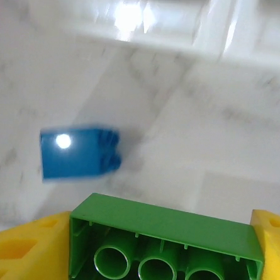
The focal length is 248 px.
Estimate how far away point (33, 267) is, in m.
0.06
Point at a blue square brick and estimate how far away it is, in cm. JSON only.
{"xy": [79, 151], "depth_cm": 14.9}
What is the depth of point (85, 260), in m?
0.09
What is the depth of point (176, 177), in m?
0.17
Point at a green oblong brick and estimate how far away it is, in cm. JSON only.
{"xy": [163, 230], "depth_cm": 8.1}
